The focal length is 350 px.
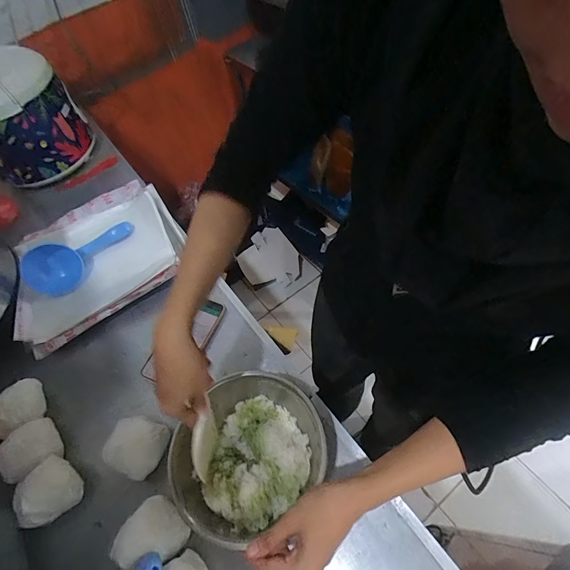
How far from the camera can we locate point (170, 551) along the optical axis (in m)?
0.422

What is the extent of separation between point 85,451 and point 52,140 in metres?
0.699

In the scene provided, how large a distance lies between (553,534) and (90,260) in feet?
4.888

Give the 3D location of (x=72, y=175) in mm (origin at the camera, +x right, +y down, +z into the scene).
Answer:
(-539, -278, 883)

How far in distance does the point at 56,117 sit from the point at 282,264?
0.968 metres

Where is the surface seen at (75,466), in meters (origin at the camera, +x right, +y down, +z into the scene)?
(-0.300, 0.260, 0.500)

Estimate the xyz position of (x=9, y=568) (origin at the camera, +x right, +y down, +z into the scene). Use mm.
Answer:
(-341, 352, 431)

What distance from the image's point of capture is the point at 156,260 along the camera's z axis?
684mm

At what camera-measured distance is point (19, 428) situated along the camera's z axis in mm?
512

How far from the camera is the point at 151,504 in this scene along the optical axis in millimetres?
445

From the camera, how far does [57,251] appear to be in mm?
660

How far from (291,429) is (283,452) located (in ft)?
0.116

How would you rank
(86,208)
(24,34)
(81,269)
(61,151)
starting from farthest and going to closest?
(24,34) > (61,151) > (86,208) > (81,269)

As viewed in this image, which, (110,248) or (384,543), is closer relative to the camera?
(384,543)

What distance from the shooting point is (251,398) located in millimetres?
501

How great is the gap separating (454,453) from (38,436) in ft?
1.823

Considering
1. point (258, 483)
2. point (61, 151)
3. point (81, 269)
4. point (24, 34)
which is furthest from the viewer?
point (24, 34)

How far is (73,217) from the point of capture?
2.491 feet

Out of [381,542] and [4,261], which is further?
[4,261]

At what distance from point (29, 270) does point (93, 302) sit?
0.138 m

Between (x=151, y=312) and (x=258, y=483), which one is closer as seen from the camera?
(x=258, y=483)

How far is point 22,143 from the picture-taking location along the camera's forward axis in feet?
2.496

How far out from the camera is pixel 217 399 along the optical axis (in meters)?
0.496
